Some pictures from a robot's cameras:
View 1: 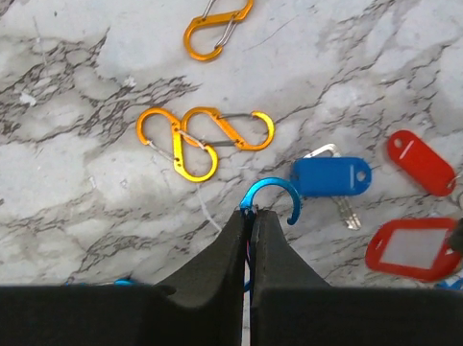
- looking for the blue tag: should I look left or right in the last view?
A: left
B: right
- B
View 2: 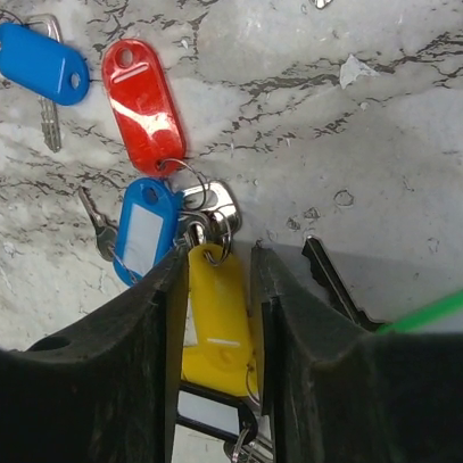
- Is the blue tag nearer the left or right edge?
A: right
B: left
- B
